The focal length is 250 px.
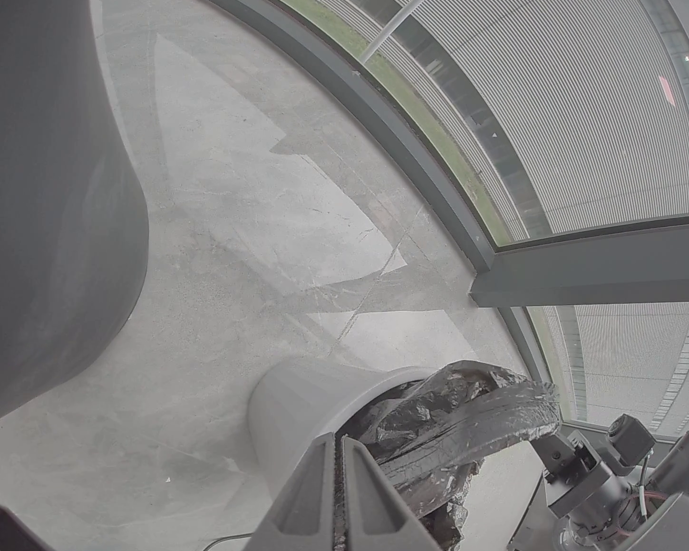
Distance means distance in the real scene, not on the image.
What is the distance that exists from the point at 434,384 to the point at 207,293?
31.7 centimetres

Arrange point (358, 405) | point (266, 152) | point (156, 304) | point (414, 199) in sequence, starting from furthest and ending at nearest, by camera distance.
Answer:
point (414, 199) → point (266, 152) → point (156, 304) → point (358, 405)

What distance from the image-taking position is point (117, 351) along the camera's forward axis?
24.1 cm

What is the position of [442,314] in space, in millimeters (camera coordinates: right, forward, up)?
(236, 566, -90)

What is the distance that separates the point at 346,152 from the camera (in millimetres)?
481

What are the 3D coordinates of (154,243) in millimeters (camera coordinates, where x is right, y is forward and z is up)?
(-260, 288, 52)

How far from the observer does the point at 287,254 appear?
388 millimetres

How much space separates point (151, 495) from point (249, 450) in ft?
0.579

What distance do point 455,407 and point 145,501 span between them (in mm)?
454

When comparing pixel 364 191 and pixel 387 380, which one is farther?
pixel 364 191

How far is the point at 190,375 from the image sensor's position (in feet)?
0.941

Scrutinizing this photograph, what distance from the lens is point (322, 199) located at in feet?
1.427

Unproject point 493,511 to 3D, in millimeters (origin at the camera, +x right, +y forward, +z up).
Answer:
(697, 700, -1024)

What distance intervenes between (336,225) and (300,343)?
21.5 centimetres

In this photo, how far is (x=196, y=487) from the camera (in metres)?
0.251

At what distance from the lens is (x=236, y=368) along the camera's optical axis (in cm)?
32.2

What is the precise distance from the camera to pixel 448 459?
74 mm

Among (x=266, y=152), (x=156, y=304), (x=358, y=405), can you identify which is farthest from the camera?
(x=266, y=152)

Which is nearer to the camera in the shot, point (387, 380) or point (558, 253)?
point (387, 380)

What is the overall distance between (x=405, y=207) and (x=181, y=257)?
0.451 m

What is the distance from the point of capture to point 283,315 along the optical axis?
0.371m

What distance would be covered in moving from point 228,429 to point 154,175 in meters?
0.393

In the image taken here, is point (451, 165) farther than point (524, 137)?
Yes
